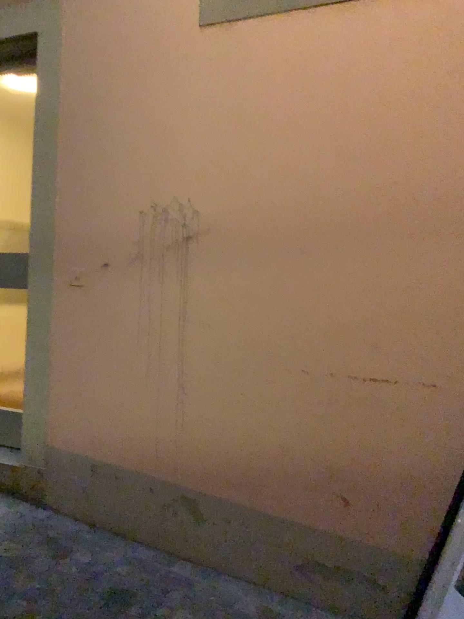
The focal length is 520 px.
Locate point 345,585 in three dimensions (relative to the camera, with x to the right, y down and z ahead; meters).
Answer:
(0.45, 1.11, 2.02)

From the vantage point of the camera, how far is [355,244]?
2014 mm

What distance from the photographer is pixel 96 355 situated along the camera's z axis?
2496 mm

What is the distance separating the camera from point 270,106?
2.15 m

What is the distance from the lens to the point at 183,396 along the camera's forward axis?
7.56 ft

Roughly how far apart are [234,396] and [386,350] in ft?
2.18

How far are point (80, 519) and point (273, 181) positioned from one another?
6.03ft

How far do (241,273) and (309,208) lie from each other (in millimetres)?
390

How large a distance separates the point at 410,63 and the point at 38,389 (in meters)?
2.22

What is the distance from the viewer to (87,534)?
236 cm

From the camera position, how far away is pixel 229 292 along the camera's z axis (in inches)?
87.1

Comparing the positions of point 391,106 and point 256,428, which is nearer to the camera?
point 391,106

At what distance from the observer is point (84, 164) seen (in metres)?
2.54

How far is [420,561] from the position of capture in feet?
6.27

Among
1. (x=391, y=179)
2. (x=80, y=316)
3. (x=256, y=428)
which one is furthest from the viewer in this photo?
(x=80, y=316)

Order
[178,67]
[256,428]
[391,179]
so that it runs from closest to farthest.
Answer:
[391,179] < [256,428] < [178,67]

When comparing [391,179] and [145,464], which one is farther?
[145,464]

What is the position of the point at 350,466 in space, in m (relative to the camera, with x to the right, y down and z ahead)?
(0.47, 0.64, 2.02)

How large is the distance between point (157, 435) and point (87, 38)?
196 cm

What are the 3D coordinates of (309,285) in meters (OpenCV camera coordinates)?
(0.32, -0.07, 2.08)

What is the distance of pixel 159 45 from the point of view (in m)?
2.38

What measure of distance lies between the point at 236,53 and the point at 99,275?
119 cm

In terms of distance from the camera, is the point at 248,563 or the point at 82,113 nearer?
the point at 248,563
